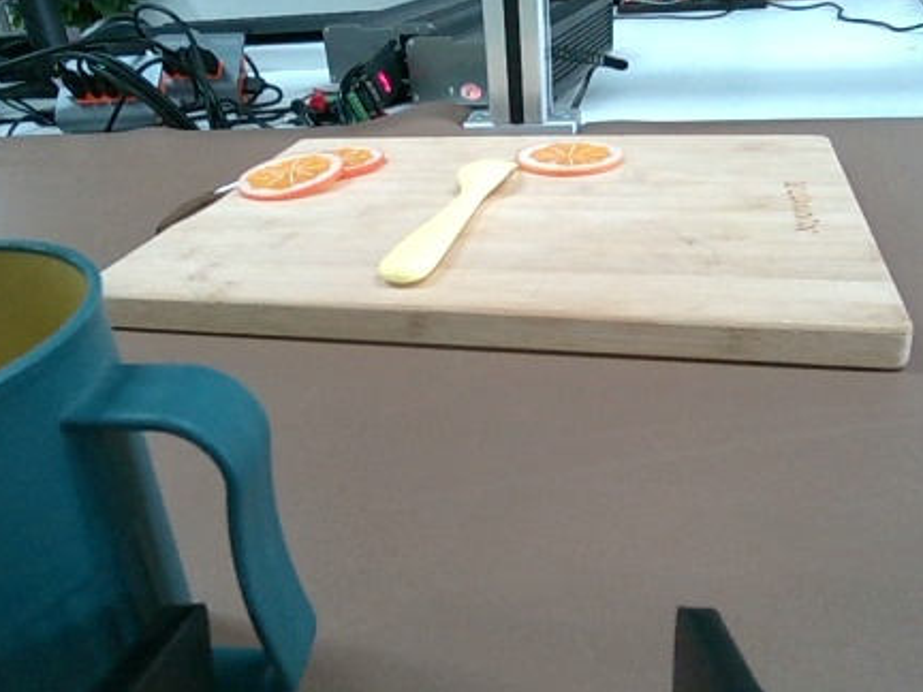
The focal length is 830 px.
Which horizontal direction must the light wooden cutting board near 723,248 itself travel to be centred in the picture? Left.
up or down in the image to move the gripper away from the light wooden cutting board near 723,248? Down.
